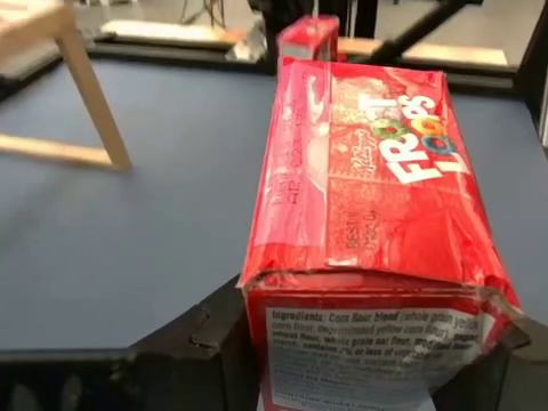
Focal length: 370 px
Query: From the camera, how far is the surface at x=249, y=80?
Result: about 563 millimetres
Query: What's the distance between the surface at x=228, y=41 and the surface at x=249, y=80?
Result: about 120 millimetres
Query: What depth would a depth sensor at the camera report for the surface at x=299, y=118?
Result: about 76 millimetres
